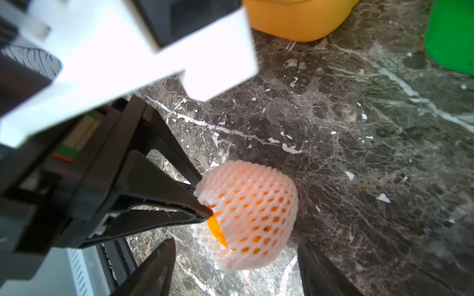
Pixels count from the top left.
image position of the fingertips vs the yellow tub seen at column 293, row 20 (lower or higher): lower
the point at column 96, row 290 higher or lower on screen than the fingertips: lower
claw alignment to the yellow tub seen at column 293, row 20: right 6 cm / up 13 cm
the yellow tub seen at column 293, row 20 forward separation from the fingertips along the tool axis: 15 cm
